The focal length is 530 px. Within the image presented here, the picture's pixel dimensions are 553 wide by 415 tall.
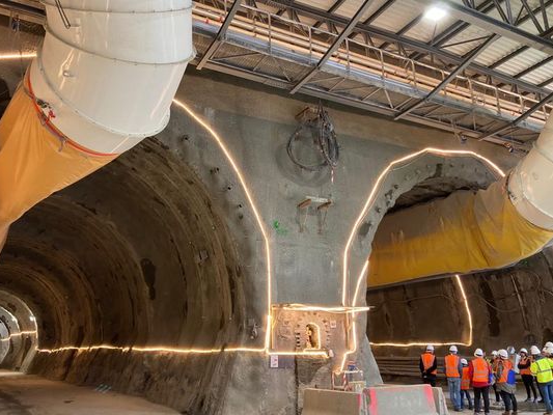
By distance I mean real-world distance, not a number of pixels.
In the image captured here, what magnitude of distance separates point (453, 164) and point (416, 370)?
7135 mm

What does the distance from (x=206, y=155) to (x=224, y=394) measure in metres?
3.77

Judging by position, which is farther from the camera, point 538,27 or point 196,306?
point 196,306

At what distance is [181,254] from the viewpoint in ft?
35.3

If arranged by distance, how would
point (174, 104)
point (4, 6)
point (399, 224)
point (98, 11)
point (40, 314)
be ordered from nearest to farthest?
point (98, 11), point (4, 6), point (174, 104), point (399, 224), point (40, 314)

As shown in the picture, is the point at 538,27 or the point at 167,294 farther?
the point at 167,294

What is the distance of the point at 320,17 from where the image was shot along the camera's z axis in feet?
32.7

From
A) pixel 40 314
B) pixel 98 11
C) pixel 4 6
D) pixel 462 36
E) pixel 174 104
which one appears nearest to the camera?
pixel 98 11

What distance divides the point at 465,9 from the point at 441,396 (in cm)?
524

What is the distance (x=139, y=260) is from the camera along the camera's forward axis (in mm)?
12242

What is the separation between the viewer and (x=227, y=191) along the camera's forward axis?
28.5 feet

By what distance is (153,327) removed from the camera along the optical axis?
39.6 ft

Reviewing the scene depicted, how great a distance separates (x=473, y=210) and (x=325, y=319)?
4.79 m

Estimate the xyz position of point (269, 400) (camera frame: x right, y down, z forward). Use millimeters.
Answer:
(-110, 2922, 7929)

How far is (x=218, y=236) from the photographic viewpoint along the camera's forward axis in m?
8.98

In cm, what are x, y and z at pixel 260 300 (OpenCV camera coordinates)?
(-25, 150, 849)

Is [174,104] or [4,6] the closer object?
[4,6]

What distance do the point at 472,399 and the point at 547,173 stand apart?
605 cm

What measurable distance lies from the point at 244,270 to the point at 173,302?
3.62 metres

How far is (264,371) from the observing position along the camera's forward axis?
8.11 m

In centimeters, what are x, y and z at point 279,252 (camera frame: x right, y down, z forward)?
(5, 76, 886)

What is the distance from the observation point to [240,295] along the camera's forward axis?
28.4 feet

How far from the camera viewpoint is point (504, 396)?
9716 millimetres
